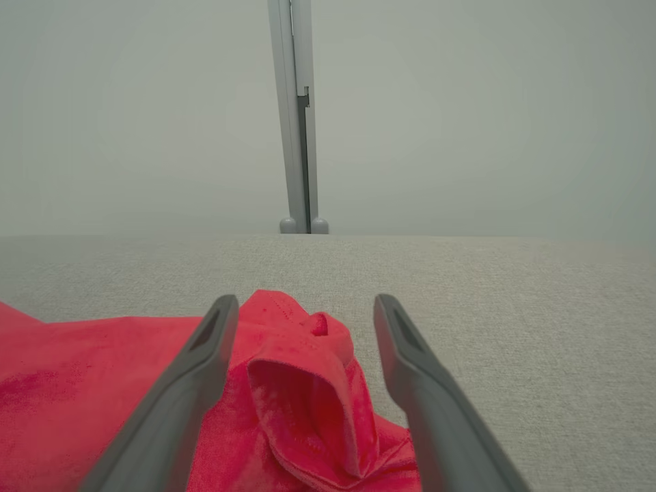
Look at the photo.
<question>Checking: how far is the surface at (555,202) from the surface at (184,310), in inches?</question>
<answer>That's roughly 29.0 in.</answer>
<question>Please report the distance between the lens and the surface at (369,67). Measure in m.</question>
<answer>Its depth is about 0.622 m.</answer>
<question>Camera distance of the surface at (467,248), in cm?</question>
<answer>It's roughly 40.7 cm from the lens.</answer>
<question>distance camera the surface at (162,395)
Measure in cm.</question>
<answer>Its depth is about 6.4 cm.</answer>
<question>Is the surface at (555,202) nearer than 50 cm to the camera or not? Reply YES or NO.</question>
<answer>NO.</answer>
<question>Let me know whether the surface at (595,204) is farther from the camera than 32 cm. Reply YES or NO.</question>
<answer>YES.</answer>
